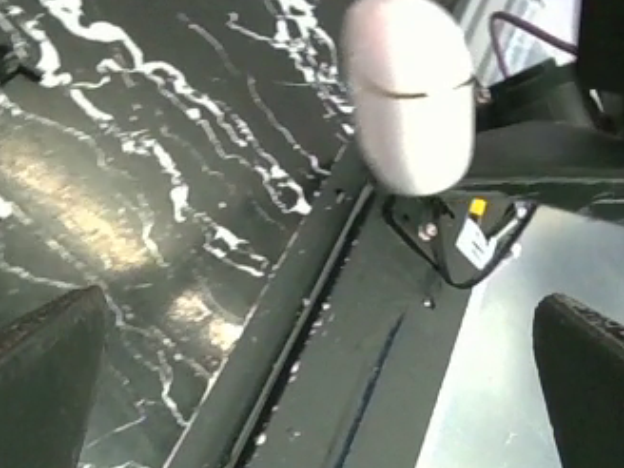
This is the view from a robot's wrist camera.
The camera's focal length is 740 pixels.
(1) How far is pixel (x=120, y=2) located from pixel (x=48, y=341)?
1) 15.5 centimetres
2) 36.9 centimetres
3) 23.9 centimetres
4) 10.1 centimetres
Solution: 2) 36.9 centimetres
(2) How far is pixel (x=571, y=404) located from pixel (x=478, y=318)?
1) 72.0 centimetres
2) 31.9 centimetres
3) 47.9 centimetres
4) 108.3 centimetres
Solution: 3) 47.9 centimetres
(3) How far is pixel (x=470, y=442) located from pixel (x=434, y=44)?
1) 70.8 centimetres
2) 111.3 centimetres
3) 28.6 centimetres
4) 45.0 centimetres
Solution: 4) 45.0 centimetres
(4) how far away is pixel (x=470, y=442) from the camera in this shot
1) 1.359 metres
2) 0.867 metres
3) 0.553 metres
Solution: 3) 0.553 metres
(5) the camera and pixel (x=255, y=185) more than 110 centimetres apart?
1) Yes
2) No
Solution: 2) No
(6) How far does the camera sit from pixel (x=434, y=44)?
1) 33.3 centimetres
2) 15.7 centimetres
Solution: 2) 15.7 centimetres
